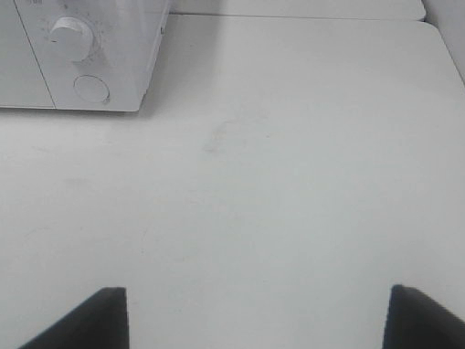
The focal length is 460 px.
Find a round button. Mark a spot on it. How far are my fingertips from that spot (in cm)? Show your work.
Where the fingertips would meet: at (256, 320), depth ≈ 12.0 cm
Round button: at (92, 89), depth ≈ 48.8 cm
Ahead = object depth - fingertip depth = 48.8 - 12.0 = 36.8 cm
Right of the fingertips ≈ -17.3 cm
Down from the fingertips ≈ -15.1 cm
Distance = √(ahead² + right² + down²) = √(36.8² + (-17.3)² + (-15.1)²) = 43.4 cm
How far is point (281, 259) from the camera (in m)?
0.41
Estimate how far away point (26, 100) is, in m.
0.50
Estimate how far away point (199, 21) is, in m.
0.67
